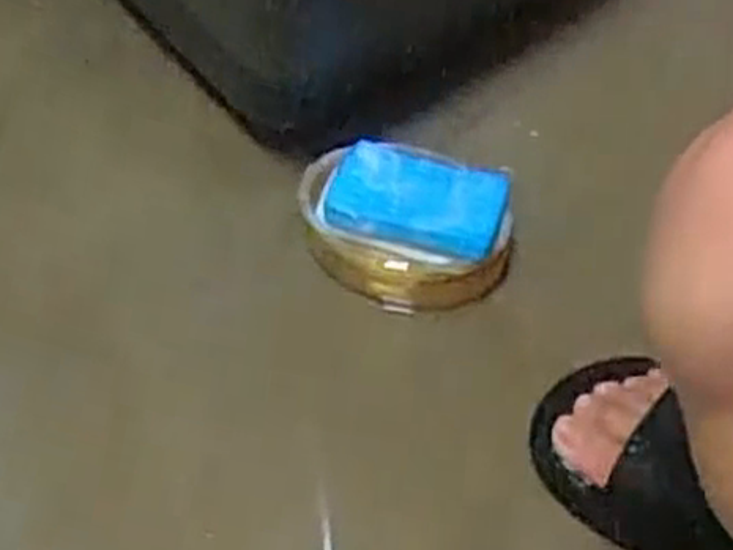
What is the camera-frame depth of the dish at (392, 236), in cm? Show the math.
Edge pixels: (303, 224), (514, 224)
Actual span across the line of sight ≈ 13.2 cm
Span in pixels = 514 − 303 = 211 px
Focal length ≈ 1150 px
Depth = focal length × actual span / span in pixels = 1150 × 13.2 / 211 = 71.9 cm
